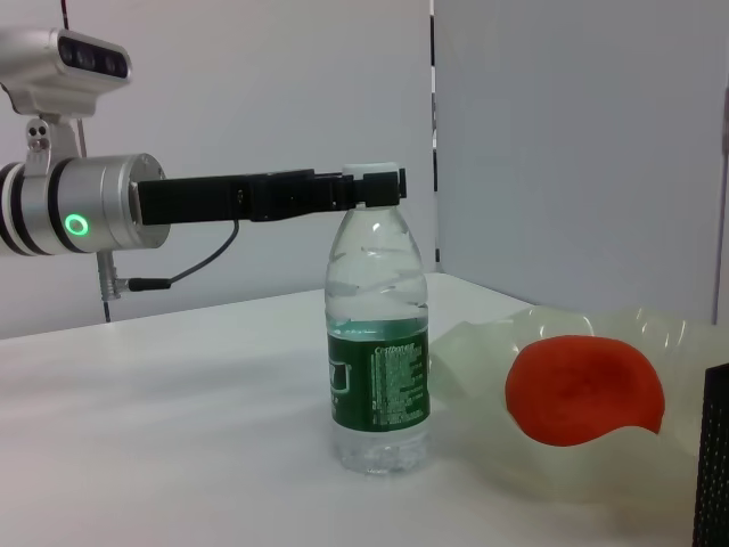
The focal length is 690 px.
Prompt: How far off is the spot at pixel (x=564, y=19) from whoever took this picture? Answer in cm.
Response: 63.8

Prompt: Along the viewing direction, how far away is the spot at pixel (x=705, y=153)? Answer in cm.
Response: 52.9

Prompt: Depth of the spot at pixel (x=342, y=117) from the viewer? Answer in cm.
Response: 81.7

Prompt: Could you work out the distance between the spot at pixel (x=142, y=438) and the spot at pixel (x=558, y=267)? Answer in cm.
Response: 43.0

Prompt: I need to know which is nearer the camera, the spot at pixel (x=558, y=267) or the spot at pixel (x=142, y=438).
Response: spot at pixel (x=142, y=438)

